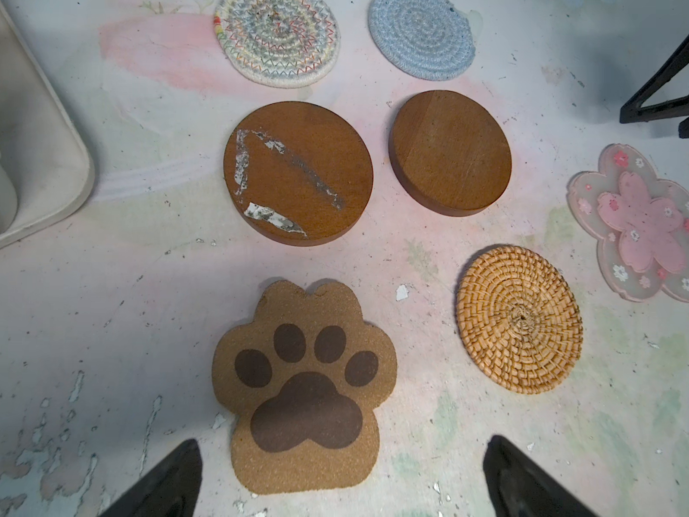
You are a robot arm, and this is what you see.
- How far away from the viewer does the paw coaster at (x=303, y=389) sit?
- 179 mm.
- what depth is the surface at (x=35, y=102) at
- 199 mm.
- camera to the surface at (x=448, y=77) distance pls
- 284 mm.
